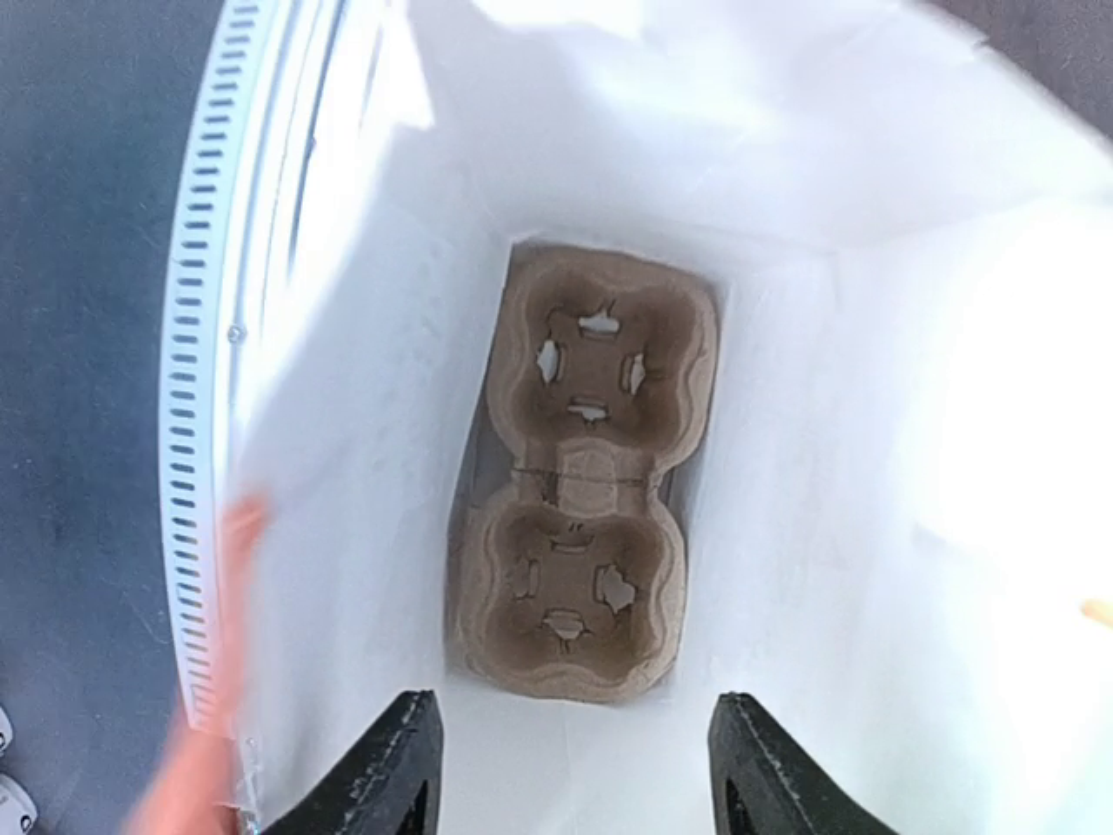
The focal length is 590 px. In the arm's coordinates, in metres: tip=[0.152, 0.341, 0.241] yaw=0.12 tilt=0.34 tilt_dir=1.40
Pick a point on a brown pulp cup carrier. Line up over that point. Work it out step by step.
Brown pulp cup carrier: pixel (574, 578)
Going straight down, the gripper lands at: (534, 495)
Gap right in the image ~ 0.020 m
Gap up in the image ~ -0.051 m
Image right, in the arm's axes = (cos(yaw), sin(yaw)) = (cos(0.12), sin(0.12)) = (0.993, 0.120)
Image up, in the arm's axes = (-sin(yaw), cos(yaw)) = (-0.120, 0.993)
Move = gap right * image right + gap up * image up = 0.020 * (0.993, 0.120) + (-0.051) * (-0.120, 0.993) = (0.026, -0.048) m
Target = tip + move = (0.152, 0.341) + (0.026, -0.048) = (0.178, 0.293) m
Length of the move = sqrt(0.026**2 + (-0.048)**2) = 0.055 m
Lined up to begin with (within 0.02 m)? 0.055 >= 0.02, so no
